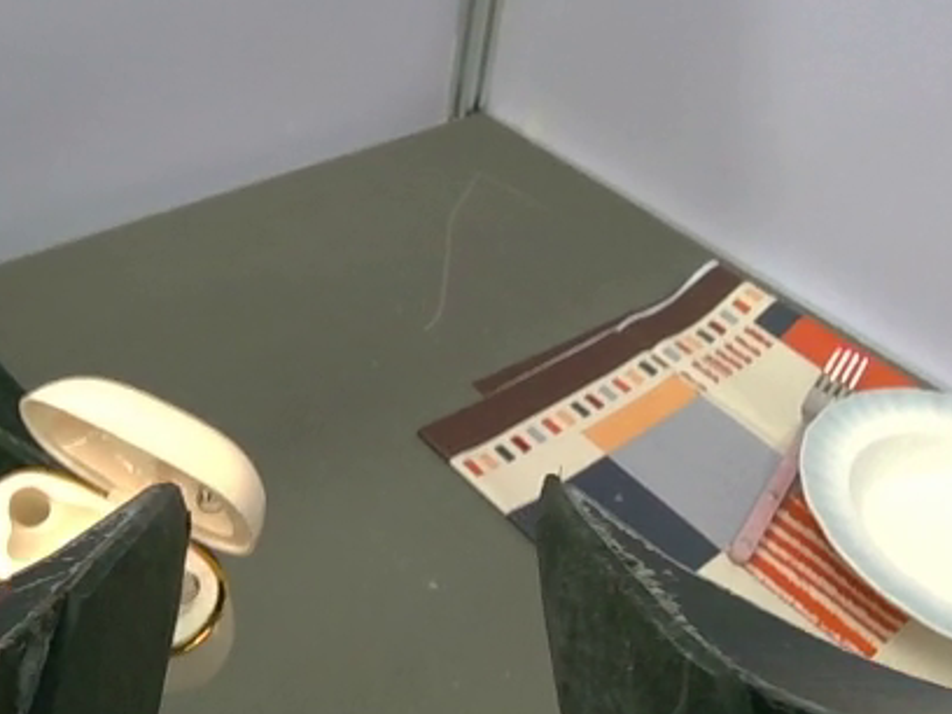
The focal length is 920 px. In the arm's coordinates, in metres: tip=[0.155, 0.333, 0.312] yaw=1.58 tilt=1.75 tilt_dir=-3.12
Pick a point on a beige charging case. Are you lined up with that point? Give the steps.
Beige charging case: pixel (122, 442)
Going straight down, the gripper lands: below the image
Offset right in the image: about -0.044 m
Offset up in the image: about 0.019 m
Image right, in the arm's axes = (cos(yaw), sin(yaw)) = (cos(1.58), sin(1.58)) = (-0.009, 1.000)
Image up, in the arm's axes = (-sin(yaw), cos(yaw)) = (-1.000, -0.009)
Move = offset right * image right + offset up * image up = -0.044 * (-0.009, 1.000) + 0.019 * (-1.000, -0.009) = (-0.019, -0.044) m
New position = tip + move = (0.155, 0.333) + (-0.019, -0.044) = (0.136, 0.289) m
Length of the move = sqrt((-0.019)^2 + (-0.044)^2) = 0.048 m
Lined up (within 0.02 m)? 0.048 >= 0.02, so no
